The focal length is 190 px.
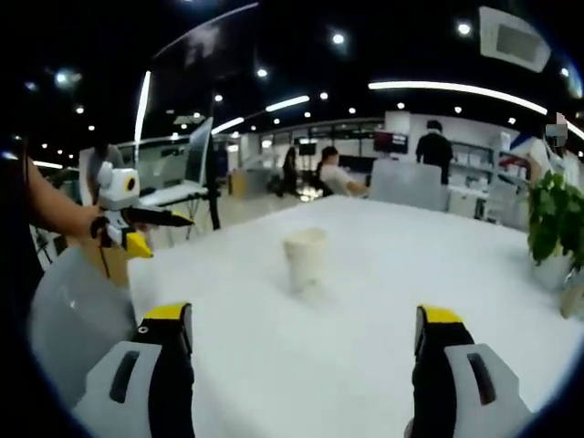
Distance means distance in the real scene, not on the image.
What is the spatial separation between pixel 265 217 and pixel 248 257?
0.35 metres

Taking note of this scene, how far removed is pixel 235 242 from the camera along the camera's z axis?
55.4cm

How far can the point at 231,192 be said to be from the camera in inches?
211.26

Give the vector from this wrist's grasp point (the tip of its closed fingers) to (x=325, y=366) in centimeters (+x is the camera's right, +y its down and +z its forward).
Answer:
(1.8, 11.8, 5.6)

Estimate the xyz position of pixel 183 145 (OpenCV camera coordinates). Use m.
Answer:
(-3.683, -2.412, 4.952)

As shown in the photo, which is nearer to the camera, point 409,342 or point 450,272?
point 409,342

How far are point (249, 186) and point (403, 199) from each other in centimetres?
472.1

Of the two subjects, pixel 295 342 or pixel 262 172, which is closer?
pixel 295 342

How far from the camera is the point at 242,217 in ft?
11.93

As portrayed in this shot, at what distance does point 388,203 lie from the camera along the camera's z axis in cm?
106.9

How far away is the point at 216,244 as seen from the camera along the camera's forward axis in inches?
21.27

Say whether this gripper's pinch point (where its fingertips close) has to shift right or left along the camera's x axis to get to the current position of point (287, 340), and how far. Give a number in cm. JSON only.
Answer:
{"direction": "left", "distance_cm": 2.9}

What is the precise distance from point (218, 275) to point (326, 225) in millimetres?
421

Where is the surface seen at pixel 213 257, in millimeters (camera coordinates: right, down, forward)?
(-225, 92, 455)

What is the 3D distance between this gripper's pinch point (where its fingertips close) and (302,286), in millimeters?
192

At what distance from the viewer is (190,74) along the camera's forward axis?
46.9 cm

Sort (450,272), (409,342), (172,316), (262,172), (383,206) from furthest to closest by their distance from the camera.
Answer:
(262,172), (383,206), (450,272), (409,342), (172,316)

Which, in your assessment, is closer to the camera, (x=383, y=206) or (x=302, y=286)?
(x=302, y=286)

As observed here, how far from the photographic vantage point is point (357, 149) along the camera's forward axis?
17.150 ft

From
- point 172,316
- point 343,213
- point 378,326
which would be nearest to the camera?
point 172,316

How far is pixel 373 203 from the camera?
3.456 ft

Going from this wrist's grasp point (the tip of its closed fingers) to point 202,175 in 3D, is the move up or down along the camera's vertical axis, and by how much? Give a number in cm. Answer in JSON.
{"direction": "up", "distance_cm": 20.3}

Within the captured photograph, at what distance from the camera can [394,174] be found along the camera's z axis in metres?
1.05

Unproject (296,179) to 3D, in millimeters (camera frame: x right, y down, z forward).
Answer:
(-124, -1168, 5214)

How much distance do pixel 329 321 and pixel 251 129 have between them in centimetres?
605.1

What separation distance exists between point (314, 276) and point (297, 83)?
446.6cm

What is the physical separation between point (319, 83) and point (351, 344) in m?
4.58
